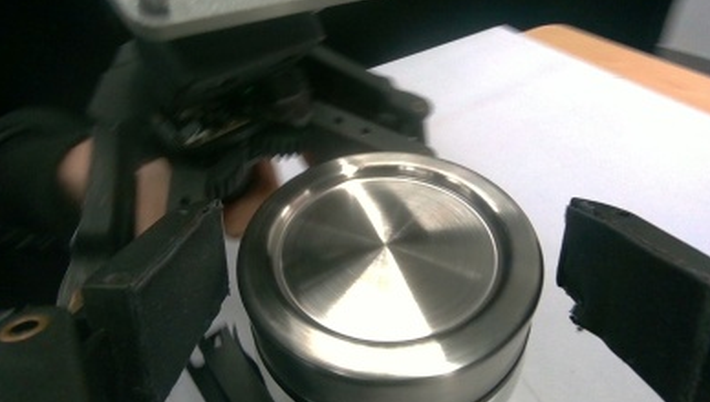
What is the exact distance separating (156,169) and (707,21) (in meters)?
1.893

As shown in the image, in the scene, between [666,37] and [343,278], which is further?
[666,37]

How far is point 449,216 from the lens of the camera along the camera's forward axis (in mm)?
104

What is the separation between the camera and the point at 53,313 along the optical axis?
57 millimetres

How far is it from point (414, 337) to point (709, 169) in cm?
35.7

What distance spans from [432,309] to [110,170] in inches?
3.52

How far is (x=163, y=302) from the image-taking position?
65 mm

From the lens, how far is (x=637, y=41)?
4.368 feet

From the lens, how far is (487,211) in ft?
0.340

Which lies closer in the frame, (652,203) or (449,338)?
(449,338)

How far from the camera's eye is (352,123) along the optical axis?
13.6 centimetres

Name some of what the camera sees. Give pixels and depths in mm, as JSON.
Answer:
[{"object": "steel lid", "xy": [388, 251], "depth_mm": 97}]

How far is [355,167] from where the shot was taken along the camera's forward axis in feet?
0.379

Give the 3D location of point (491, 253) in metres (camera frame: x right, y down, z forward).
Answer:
(0.033, 0.013, 0.096)

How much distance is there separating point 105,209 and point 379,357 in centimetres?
7.7

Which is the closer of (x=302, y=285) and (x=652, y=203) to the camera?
(x=302, y=285)

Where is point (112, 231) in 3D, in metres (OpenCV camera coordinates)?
(-0.061, 0.008, 0.101)

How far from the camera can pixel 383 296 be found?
8.9cm
